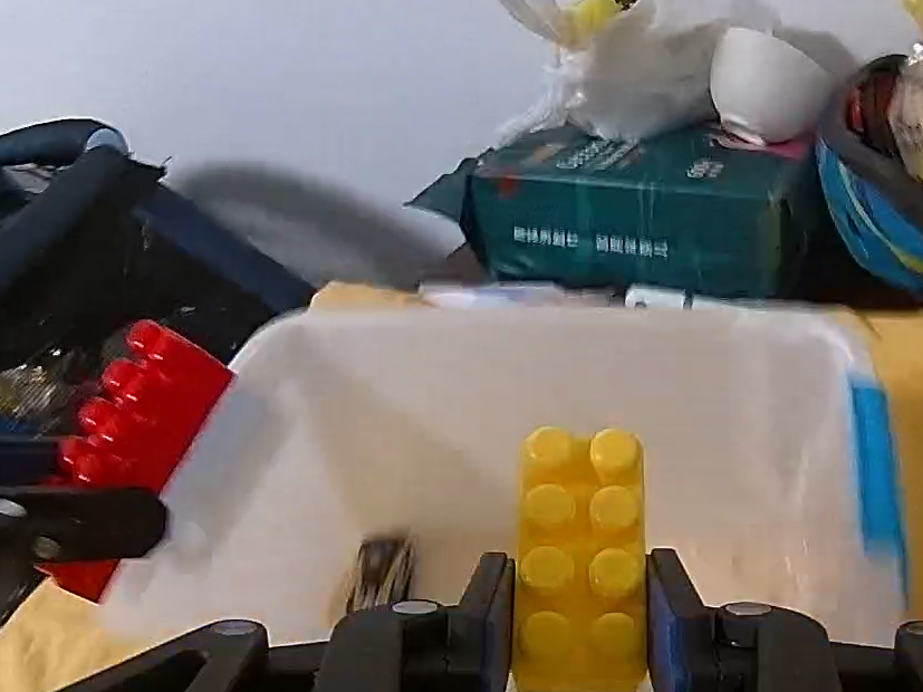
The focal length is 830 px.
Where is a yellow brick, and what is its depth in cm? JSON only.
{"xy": [577, 597], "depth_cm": 12.5}
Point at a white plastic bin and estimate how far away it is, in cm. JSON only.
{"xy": [354, 426], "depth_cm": 38.4}
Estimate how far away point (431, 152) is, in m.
0.873
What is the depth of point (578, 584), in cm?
12.6
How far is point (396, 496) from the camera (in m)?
0.407
